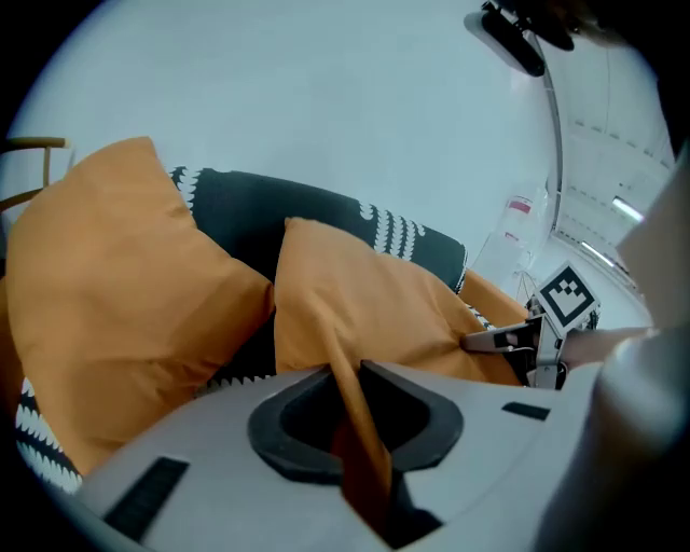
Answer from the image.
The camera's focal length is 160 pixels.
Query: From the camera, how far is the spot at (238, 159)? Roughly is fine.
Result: 28 cm
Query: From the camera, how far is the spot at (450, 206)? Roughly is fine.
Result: 60 cm
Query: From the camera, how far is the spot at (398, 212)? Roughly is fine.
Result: 52 cm
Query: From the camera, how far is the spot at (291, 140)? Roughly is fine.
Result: 30 cm
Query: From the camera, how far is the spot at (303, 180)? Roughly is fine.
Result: 36 cm
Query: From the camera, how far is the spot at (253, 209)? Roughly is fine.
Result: 30 cm
